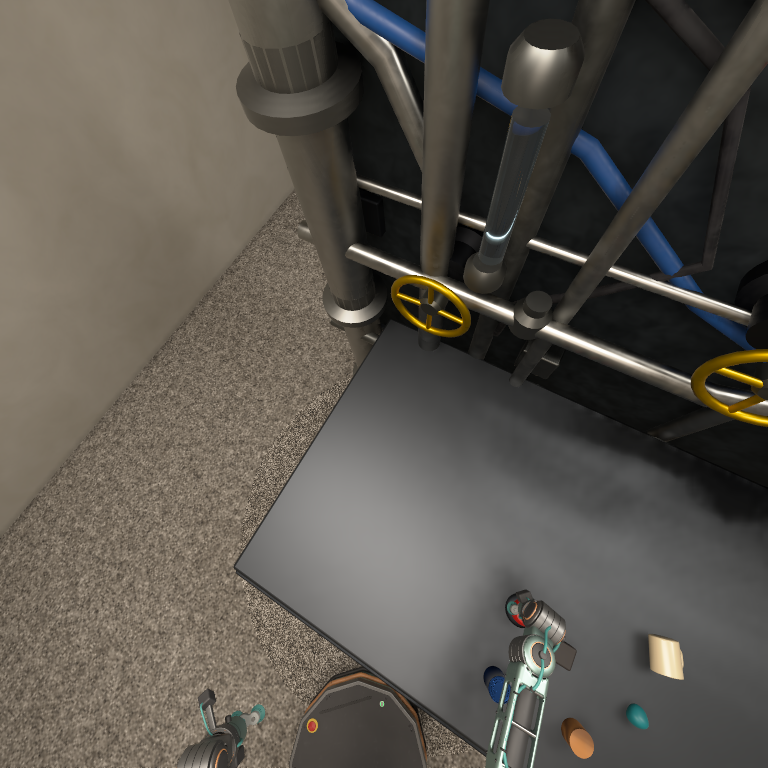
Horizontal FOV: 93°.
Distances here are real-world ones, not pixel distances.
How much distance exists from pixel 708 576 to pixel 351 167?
1569 millimetres

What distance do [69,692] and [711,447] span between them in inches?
124.66

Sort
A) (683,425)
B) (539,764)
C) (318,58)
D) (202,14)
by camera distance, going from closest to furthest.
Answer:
(318,58)
(539,764)
(683,425)
(202,14)

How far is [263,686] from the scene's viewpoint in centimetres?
179.6

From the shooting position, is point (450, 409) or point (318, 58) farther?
point (450, 409)

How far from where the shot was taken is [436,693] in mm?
1047

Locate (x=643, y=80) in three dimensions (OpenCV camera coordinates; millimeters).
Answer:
(416, -486, 576)

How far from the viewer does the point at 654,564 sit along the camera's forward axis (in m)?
1.123

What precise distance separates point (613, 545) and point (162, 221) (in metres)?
2.762

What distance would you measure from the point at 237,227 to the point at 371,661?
2.793 metres

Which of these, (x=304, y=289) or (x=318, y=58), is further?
(x=304, y=289)

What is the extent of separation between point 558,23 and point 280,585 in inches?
57.22

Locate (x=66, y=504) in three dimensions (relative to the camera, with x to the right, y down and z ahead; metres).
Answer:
(-1.950, 0.740, 2.210)

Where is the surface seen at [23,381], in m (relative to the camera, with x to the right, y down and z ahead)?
(-1.908, -0.013, 1.904)

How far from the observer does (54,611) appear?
6.545 feet

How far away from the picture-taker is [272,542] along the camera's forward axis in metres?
1.232

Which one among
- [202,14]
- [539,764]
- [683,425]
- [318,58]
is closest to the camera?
[318,58]

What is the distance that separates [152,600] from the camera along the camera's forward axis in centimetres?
197.8

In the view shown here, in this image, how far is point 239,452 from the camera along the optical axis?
2.246 metres

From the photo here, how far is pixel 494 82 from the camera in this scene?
1.997ft

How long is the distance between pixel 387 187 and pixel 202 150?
6.344 ft

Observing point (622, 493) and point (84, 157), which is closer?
point (622, 493)

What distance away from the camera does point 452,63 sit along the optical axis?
0.547m
